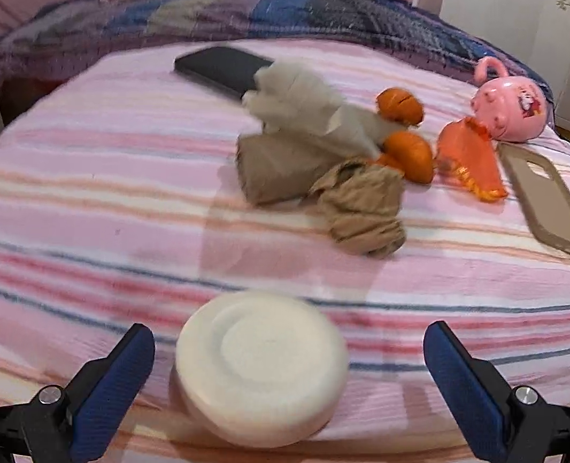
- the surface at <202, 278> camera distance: 14.6 centimeters
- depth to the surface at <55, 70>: 81.2 centimeters
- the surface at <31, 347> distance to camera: 10.6 centimeters
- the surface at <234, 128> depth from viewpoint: 25.2 centimeters
